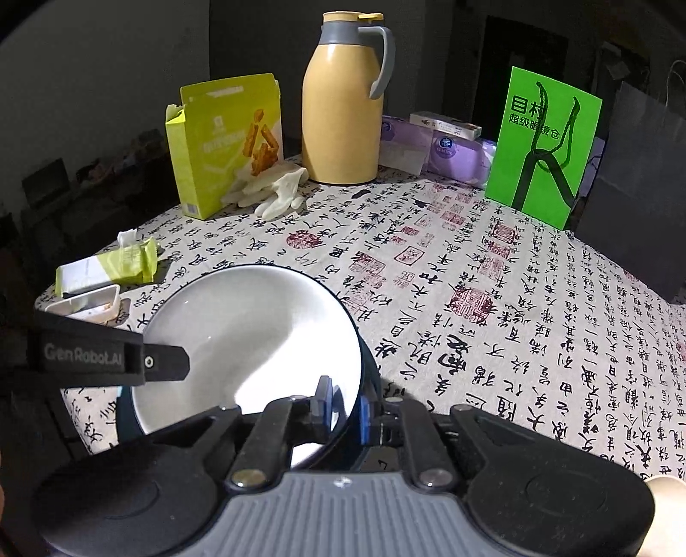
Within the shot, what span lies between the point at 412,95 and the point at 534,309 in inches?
105.43

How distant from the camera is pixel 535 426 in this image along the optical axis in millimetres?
222

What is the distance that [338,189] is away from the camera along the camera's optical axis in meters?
0.522

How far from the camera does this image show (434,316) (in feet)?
1.022

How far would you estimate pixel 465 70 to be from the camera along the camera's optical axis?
2894 millimetres

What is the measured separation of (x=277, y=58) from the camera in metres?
2.084

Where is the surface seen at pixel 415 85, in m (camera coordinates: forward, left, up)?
(2.170, -0.607, 1.908)

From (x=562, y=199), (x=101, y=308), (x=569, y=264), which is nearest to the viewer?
(x=101, y=308)

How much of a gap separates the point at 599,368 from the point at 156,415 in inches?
15.60

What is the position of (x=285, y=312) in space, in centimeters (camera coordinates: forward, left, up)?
(17.1, 3.2, -0.1)

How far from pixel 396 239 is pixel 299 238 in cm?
12.7

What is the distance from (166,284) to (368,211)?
0.298m

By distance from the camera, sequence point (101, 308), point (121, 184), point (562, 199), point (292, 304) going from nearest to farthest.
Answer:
point (292, 304) → point (101, 308) → point (562, 199) → point (121, 184)

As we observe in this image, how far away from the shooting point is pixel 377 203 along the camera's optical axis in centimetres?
48.6

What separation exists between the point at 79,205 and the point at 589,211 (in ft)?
7.001

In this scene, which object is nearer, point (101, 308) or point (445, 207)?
point (101, 308)

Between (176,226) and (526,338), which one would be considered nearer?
(526,338)

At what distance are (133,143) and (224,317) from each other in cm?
235.0

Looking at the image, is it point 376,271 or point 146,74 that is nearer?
point 376,271

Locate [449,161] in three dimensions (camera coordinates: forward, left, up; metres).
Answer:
(0.582, -0.216, 0.306)

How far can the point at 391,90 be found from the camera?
2.289 m

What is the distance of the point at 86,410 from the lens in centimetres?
20.3

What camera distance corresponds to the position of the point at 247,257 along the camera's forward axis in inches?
14.43
